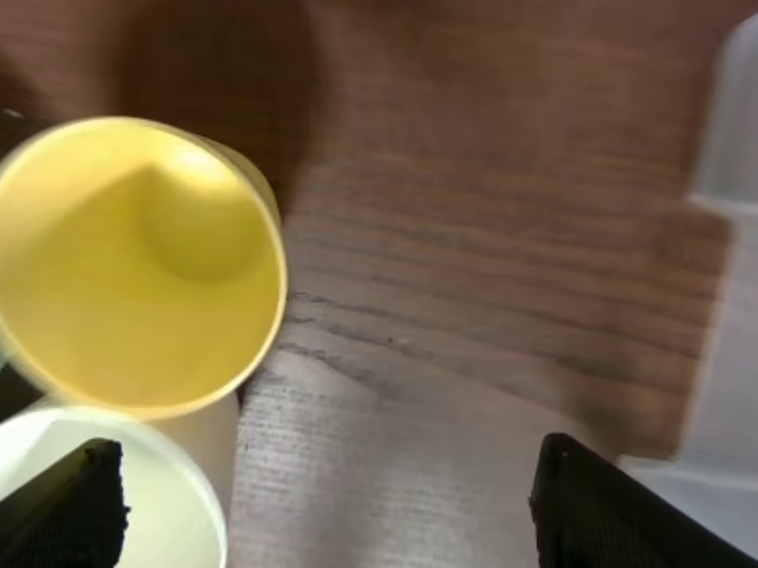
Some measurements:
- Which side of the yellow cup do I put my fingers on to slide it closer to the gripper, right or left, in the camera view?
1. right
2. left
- 2. left
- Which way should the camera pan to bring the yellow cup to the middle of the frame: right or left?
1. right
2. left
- 2. left
